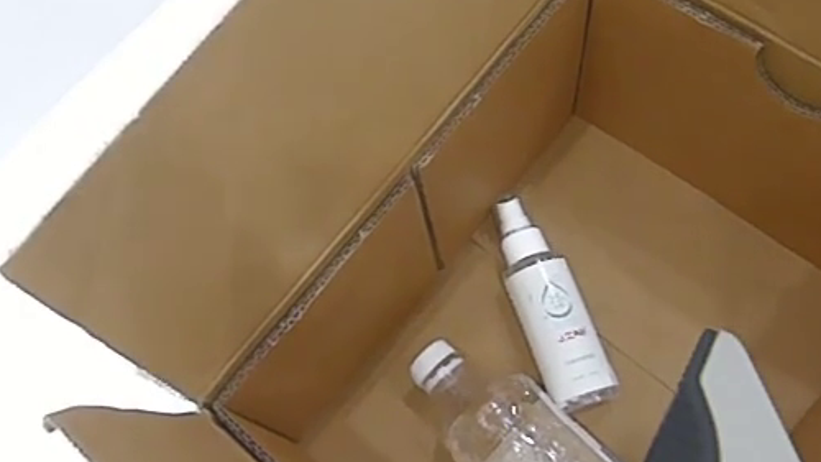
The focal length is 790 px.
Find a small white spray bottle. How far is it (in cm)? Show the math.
Location: (577, 374)
Edge pixels: (502, 200), (591, 405)
Apparent size = sqrt((591 - 502)^2 + (405 - 200)^2) = 223 px
Physical size: about 13.6 cm
Depth = focal length * physical size / apparent size = 790 * 13.6 / 223 = 48.2 cm
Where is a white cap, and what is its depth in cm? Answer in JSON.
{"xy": [519, 240], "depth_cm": 48.2}
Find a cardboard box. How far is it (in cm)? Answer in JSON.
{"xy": [811, 114], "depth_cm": 36.6}
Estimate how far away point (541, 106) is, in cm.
45.5
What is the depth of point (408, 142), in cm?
37.2
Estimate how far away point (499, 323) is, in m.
0.505
